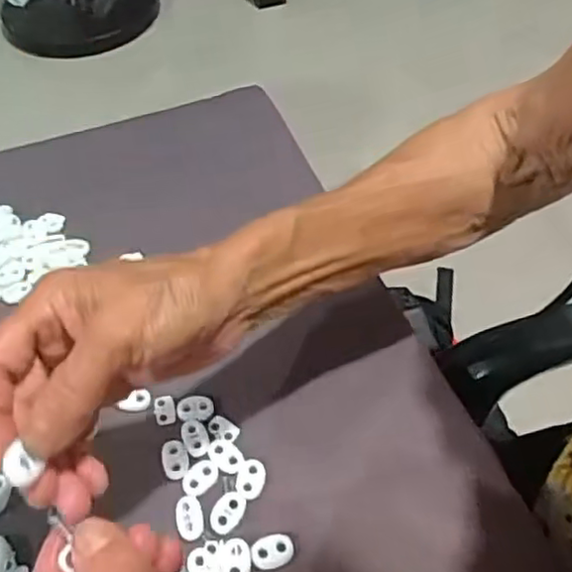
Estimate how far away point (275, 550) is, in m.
0.333
